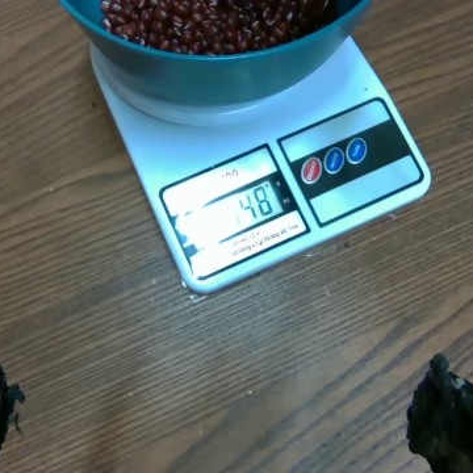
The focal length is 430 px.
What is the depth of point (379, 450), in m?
0.215
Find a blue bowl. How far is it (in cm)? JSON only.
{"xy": [237, 78], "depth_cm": 17.9}
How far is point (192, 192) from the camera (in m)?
0.236
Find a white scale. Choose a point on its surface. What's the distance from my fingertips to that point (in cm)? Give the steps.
Where the fingertips would meet: at (215, 388), depth ≈ 9.5 cm
White scale: at (268, 172), depth ≈ 23.9 cm
Forward = object depth − fingertip depth = 23.9 − 9.5 = 14.4 cm
Right of the fingertips ≈ 2.8 cm
Down from the fingertips ≈ -7.0 cm
Total distance = √(forward² + right² + down²) = √(14.4² + 2.8² + (-7.0)²) = 16.3 cm
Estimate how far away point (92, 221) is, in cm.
25.4
